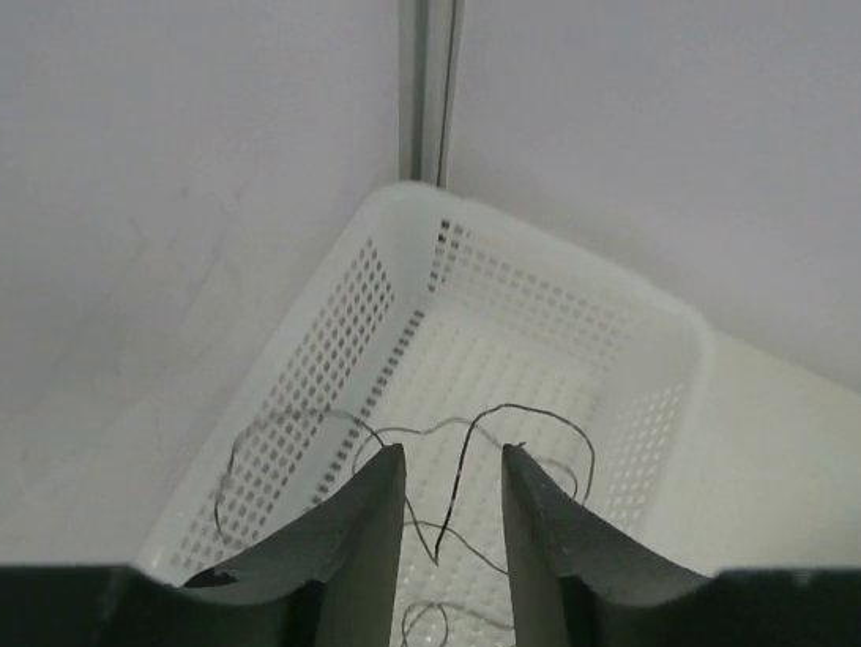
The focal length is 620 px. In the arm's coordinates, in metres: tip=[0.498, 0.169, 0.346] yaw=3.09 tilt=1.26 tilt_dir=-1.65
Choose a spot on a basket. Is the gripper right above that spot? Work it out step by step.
Basket: at (549, 269)
Going straight down, the gripper lands at: (429, 575)
Gap right in the picture ~ 0.083 m
Gap up in the picture ~ 0.209 m
Picture right, in the arm's axes = (cos(yaw), sin(yaw)) = (cos(3.09), sin(3.09)) = (-0.999, 0.052)
Picture up, in the arm's axes = (-sin(yaw), cos(yaw)) = (-0.052, -0.999)
Move = gap right * picture right + gap up * picture up = 0.083 * (-0.999, 0.052) + 0.209 * (-0.052, -0.999) = (-0.094, -0.204) m
New position = tip + move = (0.498, 0.169) + (-0.094, -0.204) = (0.404, -0.035) m
Length of the move = sqrt((-0.094)**2 + (-0.204)**2) = 0.225 m
Lined up (within 0.02 m)? 0.225 >= 0.02, so no
